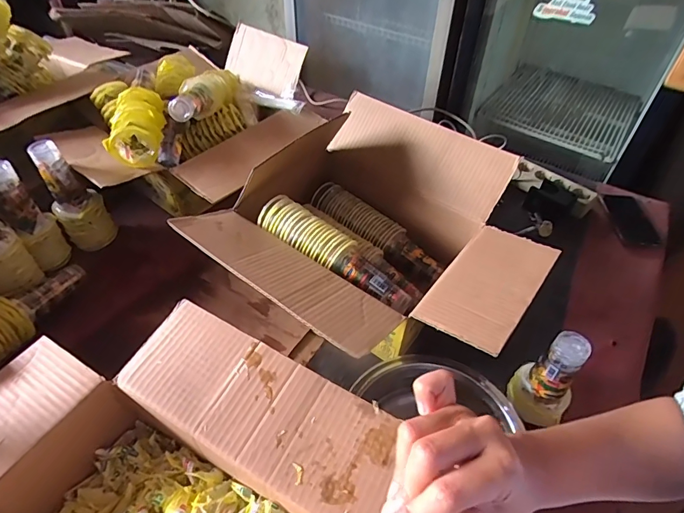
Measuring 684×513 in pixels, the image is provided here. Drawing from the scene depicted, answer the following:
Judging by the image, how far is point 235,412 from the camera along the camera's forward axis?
1.475 ft

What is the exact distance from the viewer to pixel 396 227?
2.546 ft

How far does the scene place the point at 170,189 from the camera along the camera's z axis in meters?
0.81

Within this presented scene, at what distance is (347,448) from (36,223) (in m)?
0.64

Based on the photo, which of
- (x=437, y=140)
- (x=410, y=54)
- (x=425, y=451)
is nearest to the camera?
(x=425, y=451)

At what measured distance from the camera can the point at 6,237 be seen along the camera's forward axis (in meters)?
0.66

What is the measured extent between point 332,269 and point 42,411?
0.38 m

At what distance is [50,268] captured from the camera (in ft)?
2.43

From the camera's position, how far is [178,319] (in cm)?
51.9

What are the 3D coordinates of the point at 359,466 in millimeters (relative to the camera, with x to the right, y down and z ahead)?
(17, 205, 418)

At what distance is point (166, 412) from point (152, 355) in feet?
0.24

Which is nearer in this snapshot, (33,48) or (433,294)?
(433,294)

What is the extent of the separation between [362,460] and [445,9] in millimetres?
1023

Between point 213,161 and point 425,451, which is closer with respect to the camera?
point 425,451

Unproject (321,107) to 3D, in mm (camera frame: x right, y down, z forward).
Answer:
(-60, -430, 1235)

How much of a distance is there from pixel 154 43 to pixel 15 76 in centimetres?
41.7

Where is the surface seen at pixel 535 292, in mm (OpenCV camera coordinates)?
(258, 48, 571)

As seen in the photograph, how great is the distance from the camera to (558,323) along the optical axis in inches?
29.45

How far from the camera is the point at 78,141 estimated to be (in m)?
0.80

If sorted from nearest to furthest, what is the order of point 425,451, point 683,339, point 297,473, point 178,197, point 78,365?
point 425,451 < point 297,473 < point 78,365 < point 178,197 < point 683,339

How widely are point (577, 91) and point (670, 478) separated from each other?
1508mm

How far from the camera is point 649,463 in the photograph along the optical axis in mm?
306

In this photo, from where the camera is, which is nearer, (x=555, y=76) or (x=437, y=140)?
(x=437, y=140)
